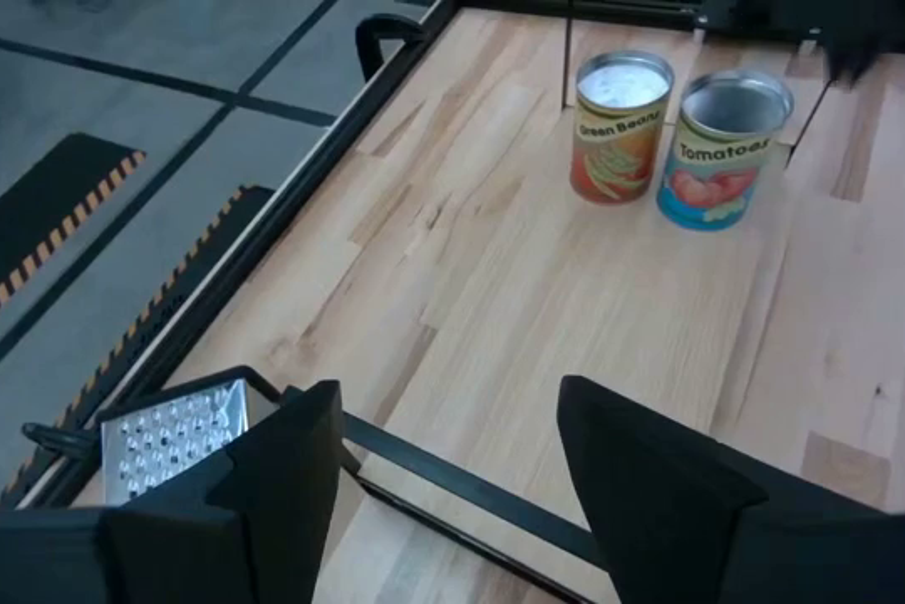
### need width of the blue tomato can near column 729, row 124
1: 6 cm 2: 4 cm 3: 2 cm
1

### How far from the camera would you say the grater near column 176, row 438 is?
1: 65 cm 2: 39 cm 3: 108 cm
2

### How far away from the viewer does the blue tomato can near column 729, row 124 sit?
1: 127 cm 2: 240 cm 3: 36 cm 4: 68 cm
3

